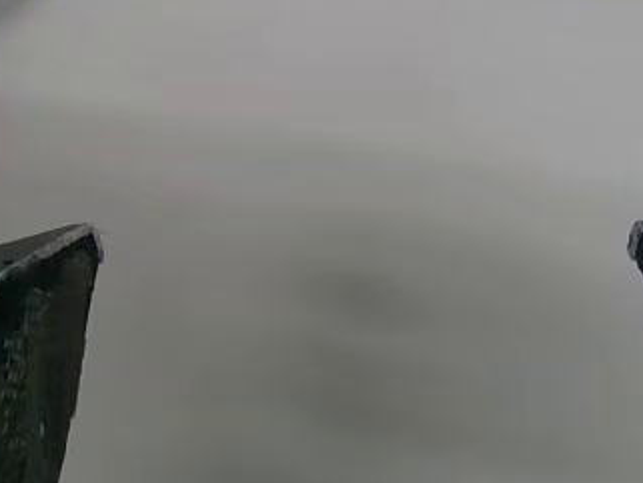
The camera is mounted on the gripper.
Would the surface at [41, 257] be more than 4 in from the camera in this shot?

no

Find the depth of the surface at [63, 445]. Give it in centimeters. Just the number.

9

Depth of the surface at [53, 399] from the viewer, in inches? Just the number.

3

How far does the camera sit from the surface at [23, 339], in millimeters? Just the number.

73

